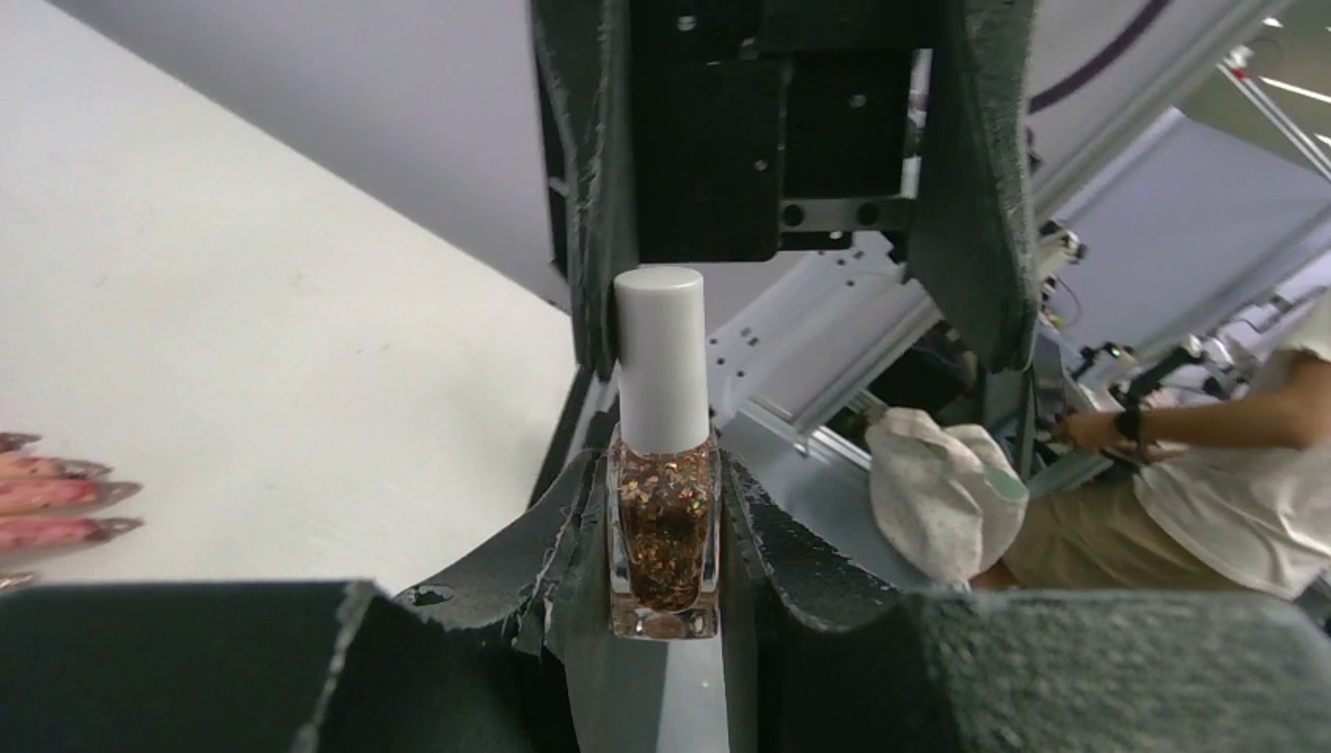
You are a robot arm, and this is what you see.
**Question:** Can you estimate how wide the small polish bottle actually is? In inches, please. Digits only.
**Answer:** 0.8

**Question:** What's the camera's distance to the white cap? In inches, please. Digits only.
**Answer:** 4.5

**Question:** how long the small polish bottle is? In inches, please. Digits only.
**Answer:** 2.8

**Question:** Estimate how far from the lens the small polish bottle is. In inches, please. Digits only.
**Answer:** 4.9

